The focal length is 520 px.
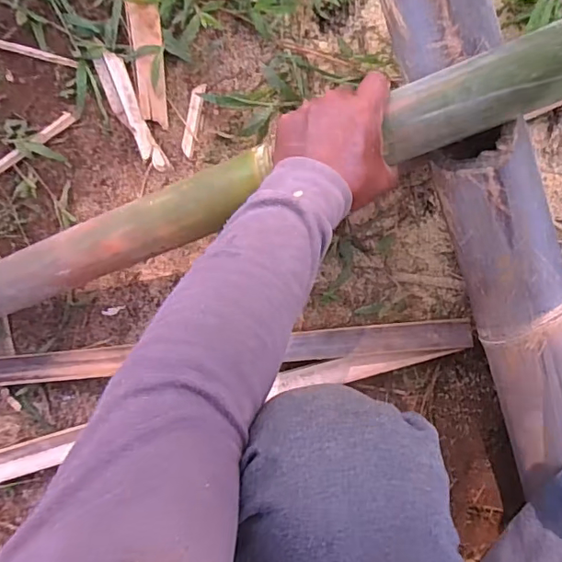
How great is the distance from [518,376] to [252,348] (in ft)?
0.97

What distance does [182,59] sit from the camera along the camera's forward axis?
66.6cm

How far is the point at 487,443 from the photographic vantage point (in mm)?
594

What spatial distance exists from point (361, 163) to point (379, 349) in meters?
0.24

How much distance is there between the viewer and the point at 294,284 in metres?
0.36

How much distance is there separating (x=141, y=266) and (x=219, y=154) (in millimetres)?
168

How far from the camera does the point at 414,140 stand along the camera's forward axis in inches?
17.57

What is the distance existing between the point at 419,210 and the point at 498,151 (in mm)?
154

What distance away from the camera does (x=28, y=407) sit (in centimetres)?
70.1

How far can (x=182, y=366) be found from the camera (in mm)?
286

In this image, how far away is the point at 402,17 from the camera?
475 millimetres

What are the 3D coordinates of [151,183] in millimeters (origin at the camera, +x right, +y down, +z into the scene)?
(-156, -118, 677)

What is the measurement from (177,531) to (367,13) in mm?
605

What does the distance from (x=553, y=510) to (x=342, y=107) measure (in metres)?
0.42

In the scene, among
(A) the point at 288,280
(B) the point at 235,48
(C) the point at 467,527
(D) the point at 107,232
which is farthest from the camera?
(B) the point at 235,48

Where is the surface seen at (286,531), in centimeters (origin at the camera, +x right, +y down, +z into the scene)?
(0.4, 12.6, 25.3)

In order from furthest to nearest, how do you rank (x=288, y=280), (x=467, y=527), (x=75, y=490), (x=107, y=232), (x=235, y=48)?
(x=235, y=48)
(x=467, y=527)
(x=107, y=232)
(x=288, y=280)
(x=75, y=490)

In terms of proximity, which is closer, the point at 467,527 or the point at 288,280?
the point at 288,280

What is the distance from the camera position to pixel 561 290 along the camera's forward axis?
0.46m

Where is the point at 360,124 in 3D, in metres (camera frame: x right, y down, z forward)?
(0.068, -0.129, 0.433)

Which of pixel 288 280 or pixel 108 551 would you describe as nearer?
pixel 108 551

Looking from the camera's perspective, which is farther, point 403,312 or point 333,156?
point 403,312

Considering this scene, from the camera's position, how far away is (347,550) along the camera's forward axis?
0.24 metres
